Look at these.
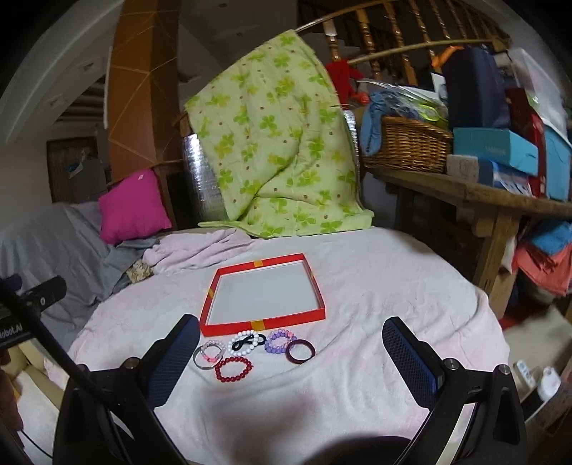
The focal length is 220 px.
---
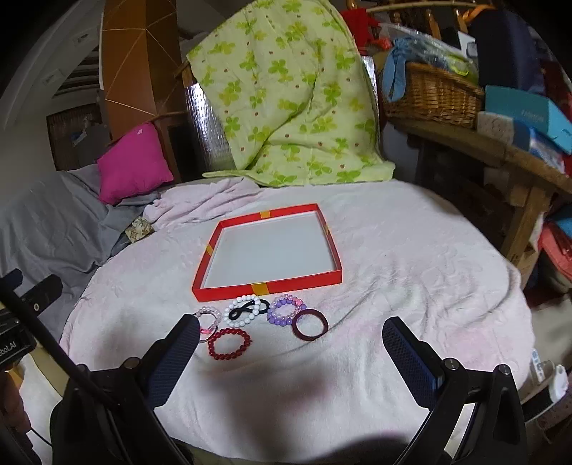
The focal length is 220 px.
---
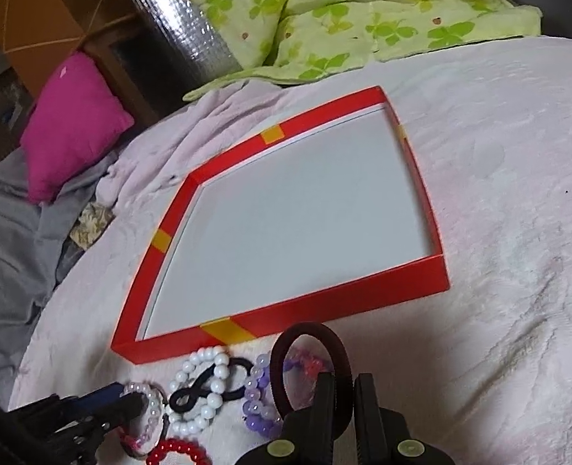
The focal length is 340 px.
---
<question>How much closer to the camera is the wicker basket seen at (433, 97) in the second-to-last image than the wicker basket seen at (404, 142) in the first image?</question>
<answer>0.207 m</answer>
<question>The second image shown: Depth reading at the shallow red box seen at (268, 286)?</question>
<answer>0.360 m</answer>
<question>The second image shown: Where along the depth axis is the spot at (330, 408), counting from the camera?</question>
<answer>0.209 m</answer>
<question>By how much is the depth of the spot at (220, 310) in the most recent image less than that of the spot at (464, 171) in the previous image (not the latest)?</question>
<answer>0.449 m</answer>
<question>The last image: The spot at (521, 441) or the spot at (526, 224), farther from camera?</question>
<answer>The spot at (526, 224)</answer>
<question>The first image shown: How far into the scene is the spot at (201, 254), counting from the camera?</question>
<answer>0.797 m</answer>
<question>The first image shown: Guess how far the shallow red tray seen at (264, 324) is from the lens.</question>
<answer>0.423 m</answer>
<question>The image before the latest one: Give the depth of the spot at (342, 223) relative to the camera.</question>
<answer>0.523 m</answer>
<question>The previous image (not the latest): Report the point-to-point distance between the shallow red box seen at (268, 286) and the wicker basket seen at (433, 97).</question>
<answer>0.785 m</answer>
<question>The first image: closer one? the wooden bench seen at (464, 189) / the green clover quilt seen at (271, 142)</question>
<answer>The wooden bench</answer>
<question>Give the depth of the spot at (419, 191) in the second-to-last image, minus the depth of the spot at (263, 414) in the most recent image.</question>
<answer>0.489 m</answer>
